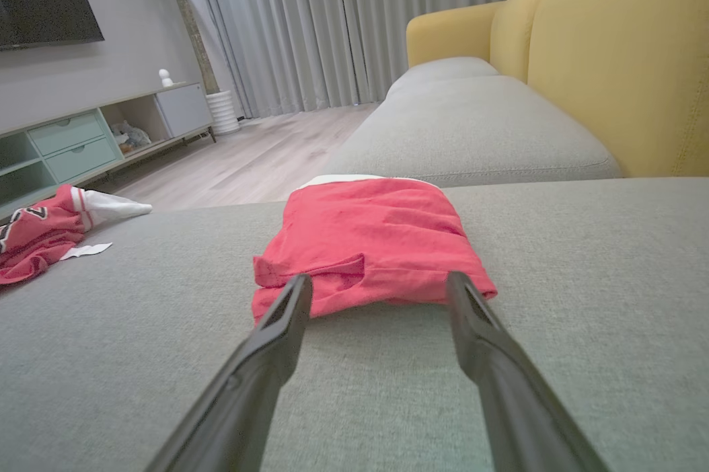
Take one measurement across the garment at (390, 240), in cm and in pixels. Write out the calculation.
Real size ~ 15.2 cm
Opposite edges: (263, 254), (463, 232)
Size in pixels = sqrt((463 - 263)**2 + (254 - 232)**2) = 201 px
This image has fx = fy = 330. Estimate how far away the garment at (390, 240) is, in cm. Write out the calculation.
Depth = focal length * real size / size in pixels = 330 * 15.2 / 201 = 25.0 cm
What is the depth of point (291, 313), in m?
0.090
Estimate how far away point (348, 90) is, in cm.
351.2
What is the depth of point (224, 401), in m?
0.065
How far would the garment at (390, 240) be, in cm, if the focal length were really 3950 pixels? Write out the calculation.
Depth = focal length * real size / size in pixels = 3950 * 15.2 / 201 = 298.7 cm
